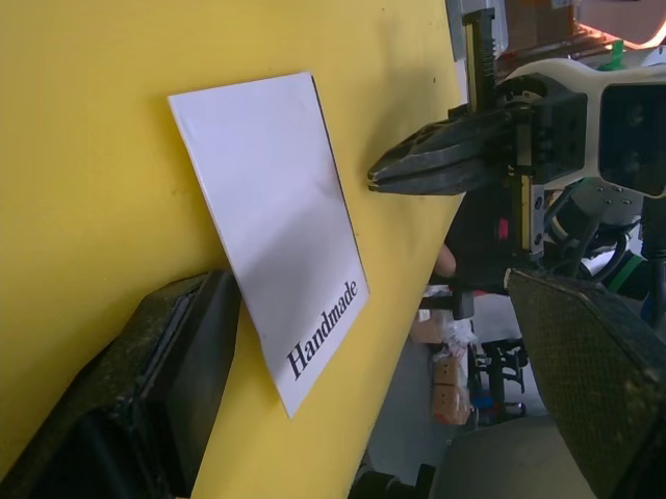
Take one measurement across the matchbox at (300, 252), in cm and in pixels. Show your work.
Actual size ≈ 8.1 cm
Edge pixels: (238, 84), (337, 349)
Size in the image = √((337 − 238)² + (349 − 84)²) = 283 px
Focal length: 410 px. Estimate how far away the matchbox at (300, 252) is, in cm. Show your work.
Distance from the camera = focal length × actual size ÷ size in the image = 410 × 8.1 ÷ 283 = 11.7 cm
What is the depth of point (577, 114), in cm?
18.0
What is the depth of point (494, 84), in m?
0.199
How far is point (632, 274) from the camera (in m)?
0.349
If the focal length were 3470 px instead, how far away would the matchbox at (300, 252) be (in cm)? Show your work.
Distance from the camera = focal length × actual size ÷ size in the image = 3470 × 8.1 ÷ 283 = 99.3 cm
